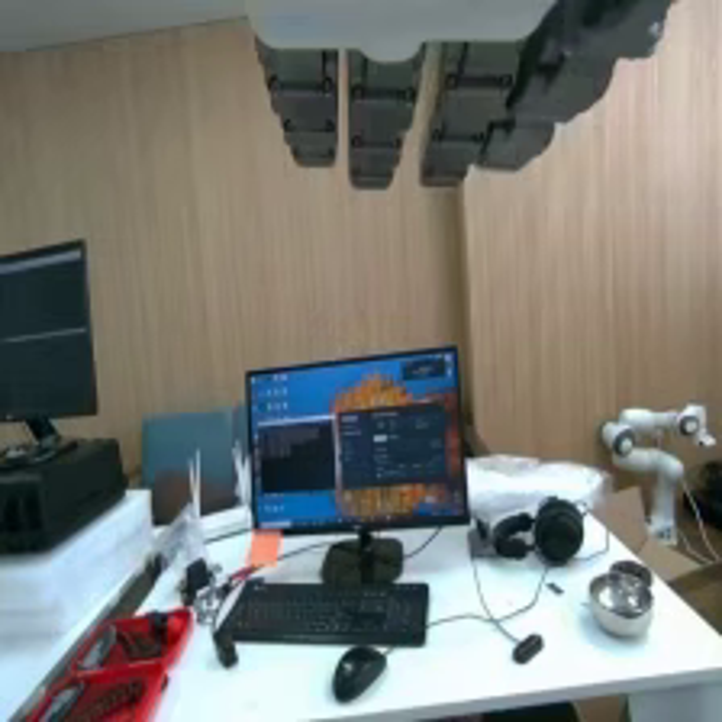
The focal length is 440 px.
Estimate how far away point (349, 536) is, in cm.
124.5
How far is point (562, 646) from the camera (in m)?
0.797
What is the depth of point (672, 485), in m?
2.377
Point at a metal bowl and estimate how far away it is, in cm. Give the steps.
Pixel: (623, 604)
Edges: (591, 604), (652, 604)
Apparent size = 652 - 591 = 61 px
Real size ≈ 10.7 cm
Distance from the camera = focal length · real size / apparent size = 440 · 10.7 / 61 = 77.2 cm
